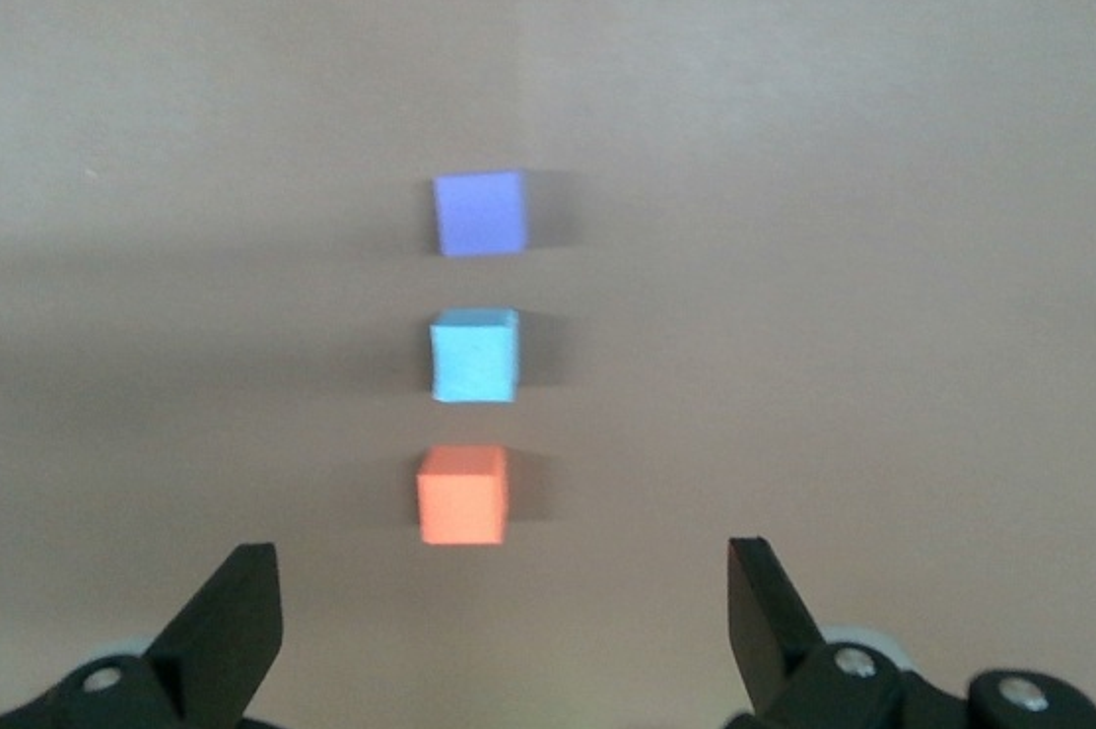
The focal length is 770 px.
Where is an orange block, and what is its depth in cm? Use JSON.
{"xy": [460, 477], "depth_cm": 61.8}
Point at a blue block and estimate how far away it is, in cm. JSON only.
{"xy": [474, 339], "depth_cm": 59.1}
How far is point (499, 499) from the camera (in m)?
0.63
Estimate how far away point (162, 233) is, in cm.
64.8
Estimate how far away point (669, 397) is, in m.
0.65
